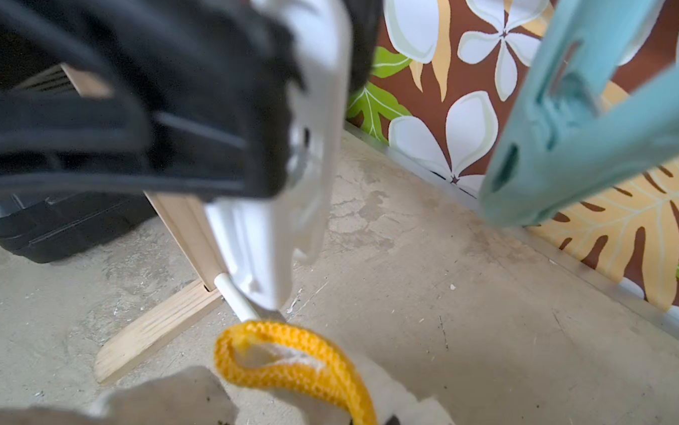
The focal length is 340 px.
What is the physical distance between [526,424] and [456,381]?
2.24 inches

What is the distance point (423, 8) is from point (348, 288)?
0.28 metres

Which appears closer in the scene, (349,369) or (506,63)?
(349,369)

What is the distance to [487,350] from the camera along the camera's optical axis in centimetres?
27.1

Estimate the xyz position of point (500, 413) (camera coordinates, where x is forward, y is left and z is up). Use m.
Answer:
(0.238, -0.125, -0.144)

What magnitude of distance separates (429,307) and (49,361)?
32.6cm

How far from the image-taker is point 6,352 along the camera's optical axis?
0.998ft

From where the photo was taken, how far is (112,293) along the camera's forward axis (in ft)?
1.10

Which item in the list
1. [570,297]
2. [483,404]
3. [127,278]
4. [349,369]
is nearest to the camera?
[349,369]

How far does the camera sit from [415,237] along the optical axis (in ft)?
1.17

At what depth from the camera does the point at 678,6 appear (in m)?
0.21

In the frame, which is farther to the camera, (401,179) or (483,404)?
(401,179)

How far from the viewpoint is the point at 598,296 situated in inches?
11.64

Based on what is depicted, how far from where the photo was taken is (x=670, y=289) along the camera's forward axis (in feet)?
0.94

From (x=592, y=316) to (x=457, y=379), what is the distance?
14.5 centimetres

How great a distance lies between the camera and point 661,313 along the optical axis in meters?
0.30

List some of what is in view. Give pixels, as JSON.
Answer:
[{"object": "white clip", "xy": [303, 152]}]

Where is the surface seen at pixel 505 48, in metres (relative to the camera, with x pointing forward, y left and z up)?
(0.312, -0.155, 0.140)
